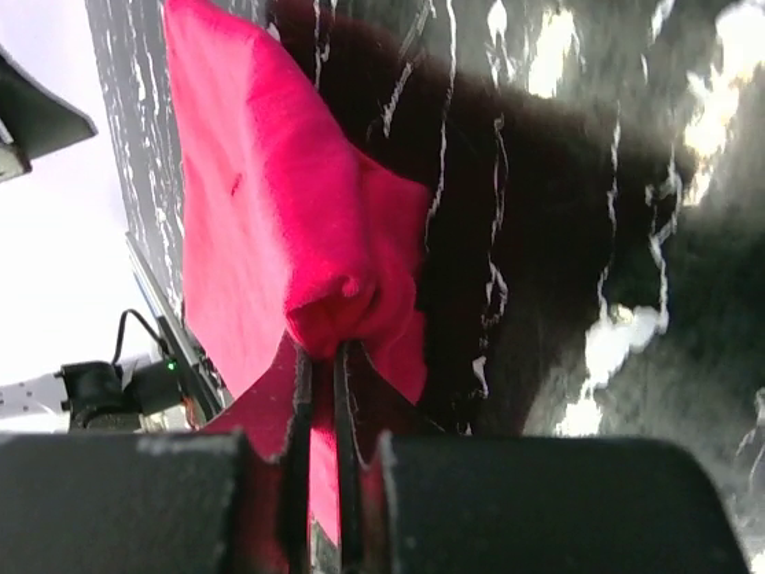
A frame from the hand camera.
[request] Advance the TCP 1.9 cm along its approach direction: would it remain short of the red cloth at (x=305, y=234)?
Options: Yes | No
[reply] No
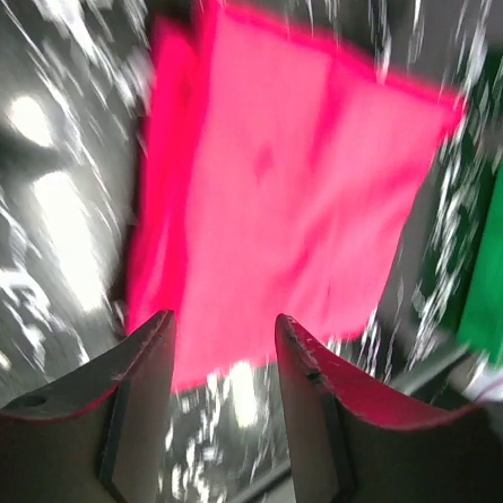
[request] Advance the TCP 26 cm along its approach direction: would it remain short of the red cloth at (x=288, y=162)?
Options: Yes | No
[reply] No
